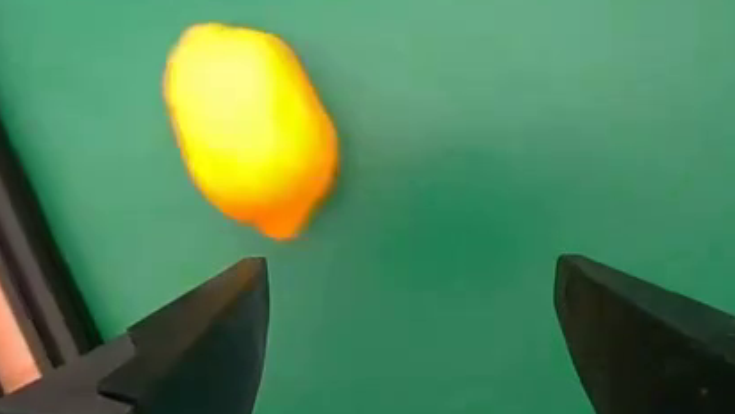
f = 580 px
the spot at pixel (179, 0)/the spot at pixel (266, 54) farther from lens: the spot at pixel (179, 0)
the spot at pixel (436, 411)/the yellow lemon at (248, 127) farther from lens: the spot at pixel (436, 411)
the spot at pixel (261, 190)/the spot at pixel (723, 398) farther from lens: the spot at pixel (261, 190)
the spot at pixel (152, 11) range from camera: 23.3 cm
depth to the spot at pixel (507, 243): 22.7 cm
